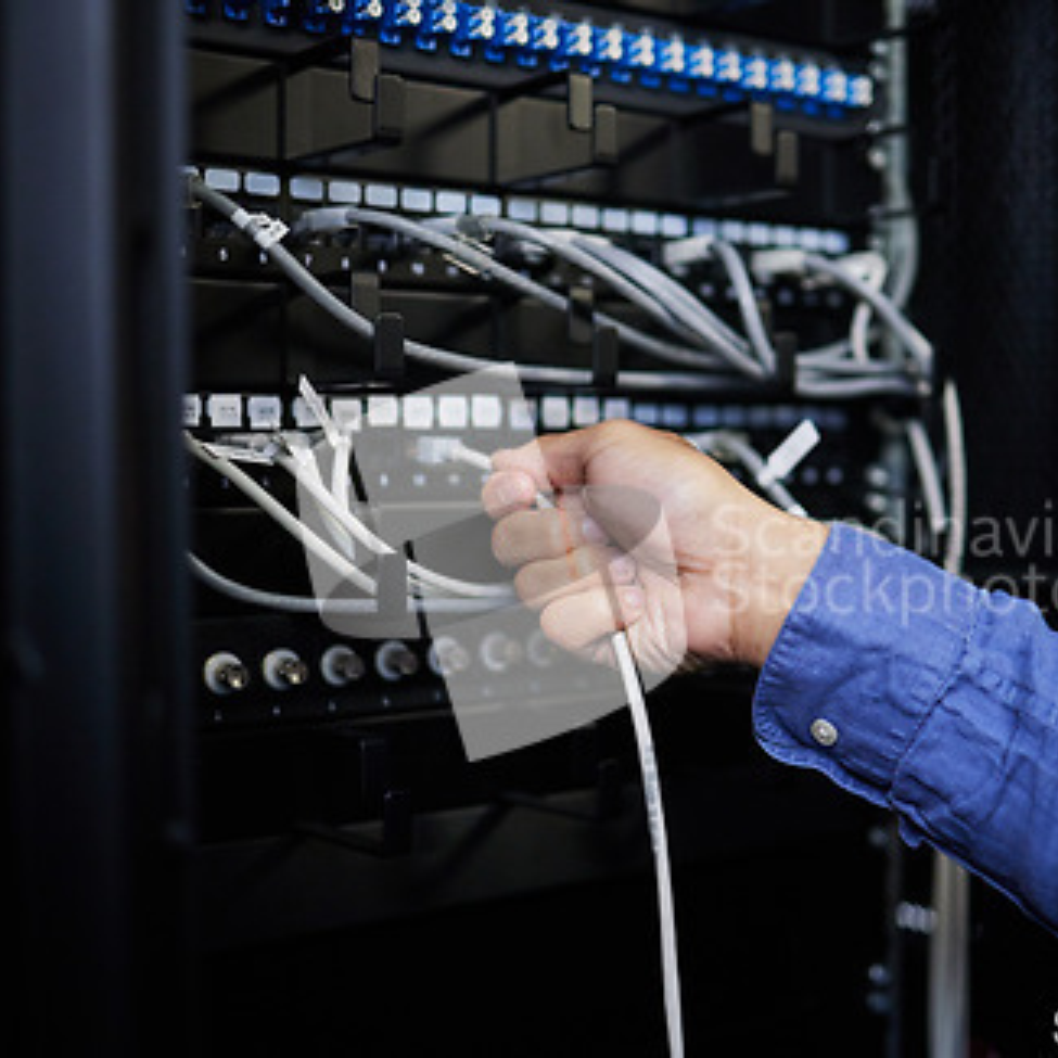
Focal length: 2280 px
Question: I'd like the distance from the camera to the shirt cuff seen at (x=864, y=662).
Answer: Approximately 34.3 inches.

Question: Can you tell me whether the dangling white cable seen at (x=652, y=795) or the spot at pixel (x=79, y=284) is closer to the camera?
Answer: The spot at pixel (x=79, y=284) is nearer the lens.

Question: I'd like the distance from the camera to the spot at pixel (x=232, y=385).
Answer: Estimated at 35.1 inches.

